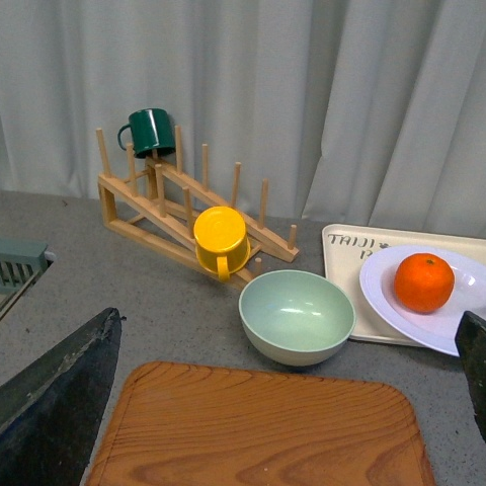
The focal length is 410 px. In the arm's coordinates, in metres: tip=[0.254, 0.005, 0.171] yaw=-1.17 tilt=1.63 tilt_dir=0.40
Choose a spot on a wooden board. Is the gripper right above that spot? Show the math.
Wooden board: pixel (192, 425)
Where the gripper would land: below the image
Gap right in the image ≈ -0.054 m
Gap up in the image ≈ 0.189 m
Image right, in the arm's axes = (cos(yaw), sin(yaw)) = (cos(-1.17), sin(-1.17)) = (0.390, -0.921)
Image up, in the arm's axes = (-sin(yaw), cos(yaw)) = (0.921, 0.390)
Move = gap right * image right + gap up * image up = -0.054 * (0.390, -0.921) + 0.189 * (0.921, 0.390) = (0.153, 0.123) m
Target = tip + move = (0.254, 0.005) + (0.153, 0.123) = (0.407, 0.128) m
Distance to move = sqrt(0.153^2 + 0.123^2) = 0.196 m
Lined up (within 0.02 m)? 0.196 >= 0.02, so no
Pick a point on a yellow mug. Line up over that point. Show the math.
Yellow mug: pixel (220, 227)
Where the gripper would land: below the image
Gap right in the image ≈ -0.039 m
Gap up in the image ≈ 0.391 m
Image right, in the arm's axes = (cos(yaw), sin(yaw)) = (cos(-1.17), sin(-1.17)) = (0.390, -0.921)
Image up, in the arm's axes = (-sin(yaw), cos(yaw)) = (0.921, 0.390)
Move = gap right * image right + gap up * image up = -0.039 * (0.390, -0.921) + 0.391 * (0.921, 0.390) = (0.345, 0.188) m
Target = tip + move = (0.254, 0.005) + (0.345, 0.188) = (0.599, 0.193) m
Distance to move = sqrt(0.345^2 + 0.188^2) = 0.393 m
Lined up before the move (within 0.02 m)? 0.393 >= 0.02, so no
